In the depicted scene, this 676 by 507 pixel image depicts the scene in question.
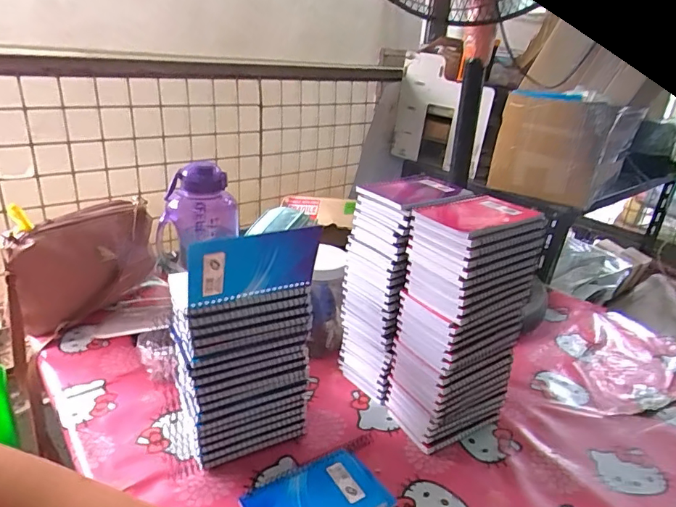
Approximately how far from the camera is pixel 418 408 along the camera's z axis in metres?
0.579

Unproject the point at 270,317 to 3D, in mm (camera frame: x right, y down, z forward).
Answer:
(-72, 68, 496)

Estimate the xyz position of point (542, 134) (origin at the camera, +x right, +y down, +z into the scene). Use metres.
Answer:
(0.420, -0.245, 0.957)

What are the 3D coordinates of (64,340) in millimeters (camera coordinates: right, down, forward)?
(-418, 134, 716)

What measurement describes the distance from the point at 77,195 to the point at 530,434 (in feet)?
2.714

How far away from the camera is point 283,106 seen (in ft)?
3.466

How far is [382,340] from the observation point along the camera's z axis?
0.611 m

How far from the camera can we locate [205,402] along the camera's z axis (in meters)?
0.492

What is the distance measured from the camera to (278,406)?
1.794 feet

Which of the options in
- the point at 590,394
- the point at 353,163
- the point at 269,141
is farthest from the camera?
the point at 353,163

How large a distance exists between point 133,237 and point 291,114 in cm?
47.4

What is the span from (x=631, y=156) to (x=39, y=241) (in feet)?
4.615

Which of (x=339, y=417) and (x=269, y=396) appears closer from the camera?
(x=269, y=396)

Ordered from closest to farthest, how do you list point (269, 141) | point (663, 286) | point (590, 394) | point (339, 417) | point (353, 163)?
point (339, 417)
point (590, 394)
point (269, 141)
point (353, 163)
point (663, 286)

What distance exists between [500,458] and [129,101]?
819 mm

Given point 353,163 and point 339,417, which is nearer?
point 339,417

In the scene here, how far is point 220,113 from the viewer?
0.961 m

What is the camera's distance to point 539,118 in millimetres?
964

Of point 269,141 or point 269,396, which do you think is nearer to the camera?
point 269,396

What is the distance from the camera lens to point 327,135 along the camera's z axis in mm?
1181

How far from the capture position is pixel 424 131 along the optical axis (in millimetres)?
1235

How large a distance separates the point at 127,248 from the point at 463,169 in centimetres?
73.9

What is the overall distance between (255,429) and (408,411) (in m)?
0.195
